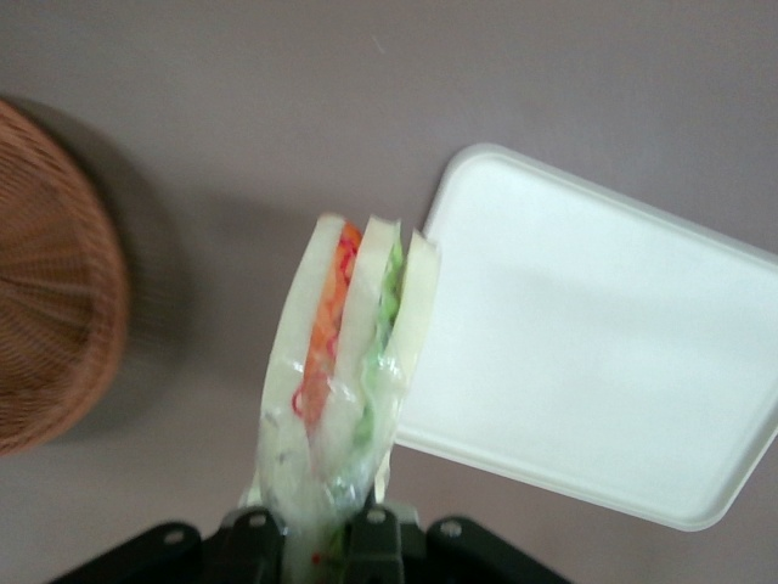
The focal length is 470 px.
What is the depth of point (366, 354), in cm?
14.5
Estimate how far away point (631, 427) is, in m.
0.441
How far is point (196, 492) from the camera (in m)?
0.447
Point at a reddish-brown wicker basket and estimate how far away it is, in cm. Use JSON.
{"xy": [55, 316], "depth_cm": 38.1}
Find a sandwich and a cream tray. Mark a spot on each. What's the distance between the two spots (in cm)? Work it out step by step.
Sandwich: at (347, 378), depth ≈ 14.0 cm
Cream tray: at (596, 353), depth ≈ 42.0 cm
Offset in the image plane ≈ 19.7 cm
Depth offset = 42.0 - 14.0 = 28.0 cm
Distance = √(offset in the image plane² + depth offset²) = √(19.7² + 28.0²) = 34.2 cm
